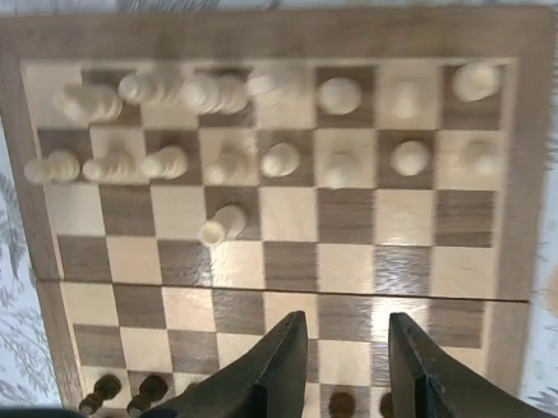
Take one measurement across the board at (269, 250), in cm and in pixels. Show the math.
Actual size ≈ 28.7 cm
Edges: (30, 256), (535, 245)
Size in the image = sqrt((535 - 30)^2 + (256 - 245)^2) = 505 px
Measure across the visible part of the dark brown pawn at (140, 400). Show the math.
Actual size ≈ 2.8 cm
Edges: (128, 413), (162, 379)
Size in the image = sqrt((162 - 128)^2 + (413 - 379)^2) = 48 px
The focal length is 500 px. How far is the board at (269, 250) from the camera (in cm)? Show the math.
Distance = focal length * actual size / size in the image = 500 * 28.7 / 505 = 28.4 cm
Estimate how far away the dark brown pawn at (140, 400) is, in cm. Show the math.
Distance = focal length * actual size / size in the image = 500 * 2.8 / 48 = 29.2 cm
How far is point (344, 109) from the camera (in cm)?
24.1
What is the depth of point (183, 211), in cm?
27.4
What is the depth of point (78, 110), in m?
0.227
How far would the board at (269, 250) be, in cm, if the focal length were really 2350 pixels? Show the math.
Distance = focal length * actual size / size in the image = 2350 * 28.7 / 505 = 133.6 cm
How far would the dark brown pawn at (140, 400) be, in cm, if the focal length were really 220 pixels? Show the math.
Distance = focal length * actual size / size in the image = 220 * 2.8 / 48 = 12.8 cm
